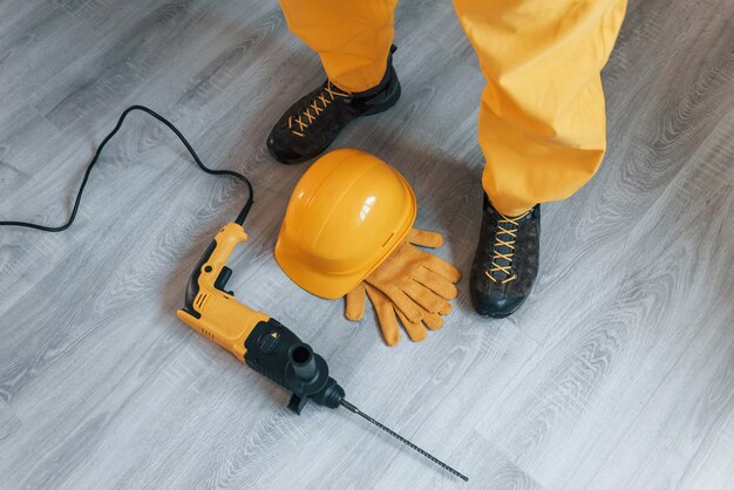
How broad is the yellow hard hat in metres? 0.25 meters
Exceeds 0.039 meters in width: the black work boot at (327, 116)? yes
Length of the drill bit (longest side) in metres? 0.24 meters
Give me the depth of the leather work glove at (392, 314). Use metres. 1.68 meters
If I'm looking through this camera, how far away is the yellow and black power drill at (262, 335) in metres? 1.59 meters
